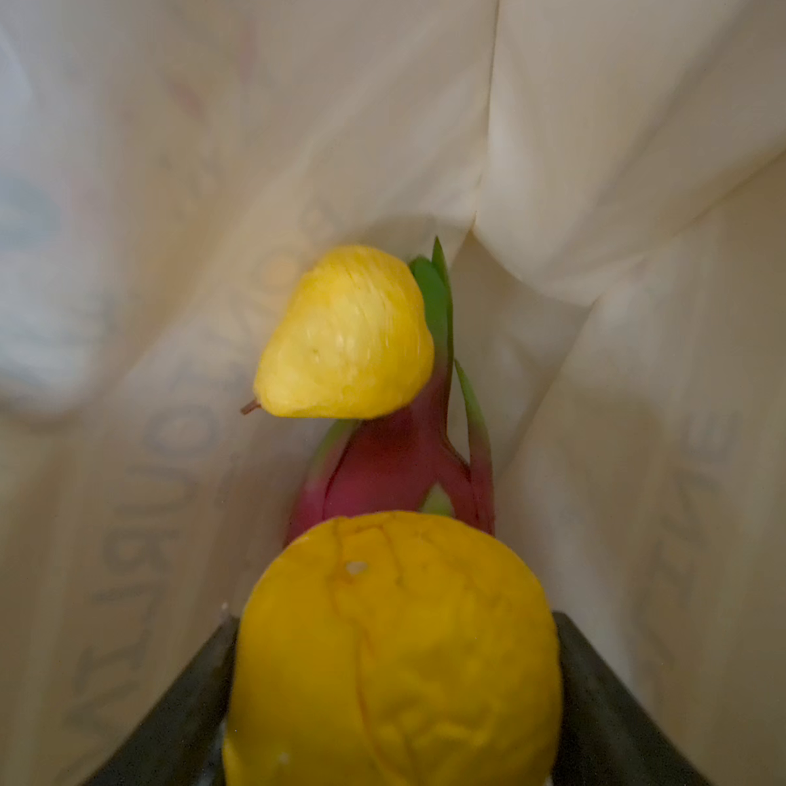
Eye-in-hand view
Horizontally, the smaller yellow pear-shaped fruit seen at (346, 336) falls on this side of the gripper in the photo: left
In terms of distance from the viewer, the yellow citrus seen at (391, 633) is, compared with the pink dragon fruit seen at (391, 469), closer.
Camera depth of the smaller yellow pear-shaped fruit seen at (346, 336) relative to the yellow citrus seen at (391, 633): farther.
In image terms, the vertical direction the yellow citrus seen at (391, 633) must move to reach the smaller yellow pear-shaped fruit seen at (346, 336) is up.
